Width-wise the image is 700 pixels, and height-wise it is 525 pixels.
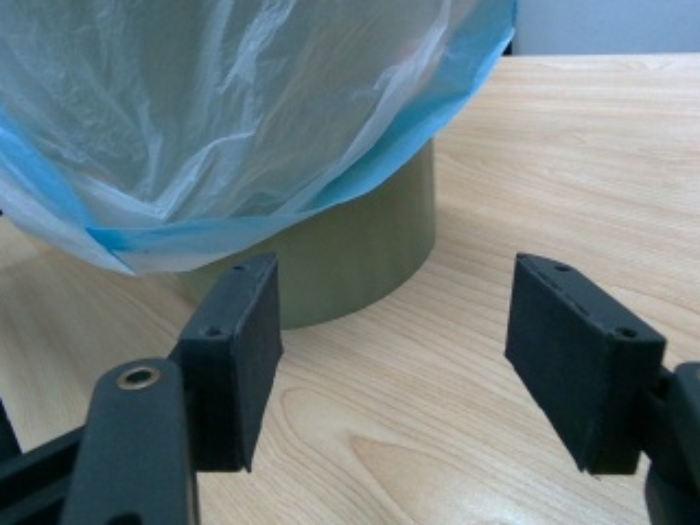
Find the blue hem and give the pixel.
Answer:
(219, 230)

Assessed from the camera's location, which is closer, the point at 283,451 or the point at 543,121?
the point at 283,451

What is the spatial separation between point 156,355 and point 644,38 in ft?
6.04

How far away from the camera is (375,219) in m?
0.23

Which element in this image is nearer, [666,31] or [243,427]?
[243,427]

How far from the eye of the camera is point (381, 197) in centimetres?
22.7

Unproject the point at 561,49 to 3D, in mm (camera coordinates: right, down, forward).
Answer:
(773, -781, 1724)

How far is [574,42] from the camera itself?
1682 millimetres

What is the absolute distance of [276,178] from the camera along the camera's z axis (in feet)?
0.63

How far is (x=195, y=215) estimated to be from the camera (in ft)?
0.63

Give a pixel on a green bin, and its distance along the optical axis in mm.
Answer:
(351, 248), 230 mm

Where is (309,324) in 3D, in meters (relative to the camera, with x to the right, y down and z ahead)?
(-0.021, 0.032, 0.247)

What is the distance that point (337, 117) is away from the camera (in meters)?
0.19

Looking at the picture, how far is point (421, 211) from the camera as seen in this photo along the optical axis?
25.6 centimetres

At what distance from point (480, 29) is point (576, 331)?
6.57 inches

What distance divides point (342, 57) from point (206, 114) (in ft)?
0.18

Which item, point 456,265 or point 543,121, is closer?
point 456,265

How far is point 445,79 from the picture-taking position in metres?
0.20

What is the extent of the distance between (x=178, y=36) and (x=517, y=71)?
17.69 inches
